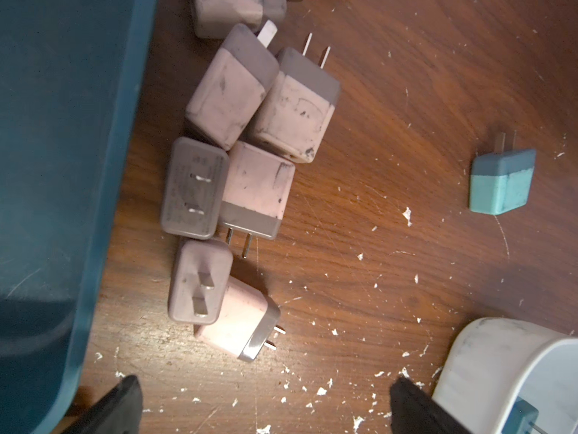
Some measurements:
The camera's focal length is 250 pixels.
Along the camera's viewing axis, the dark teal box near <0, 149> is 11.0 cm out.
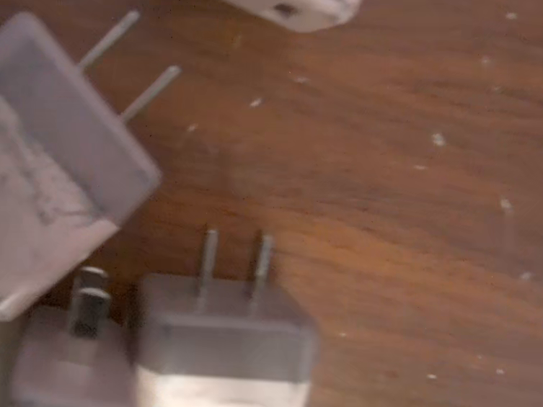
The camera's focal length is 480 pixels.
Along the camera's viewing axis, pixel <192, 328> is 10.0 cm out.
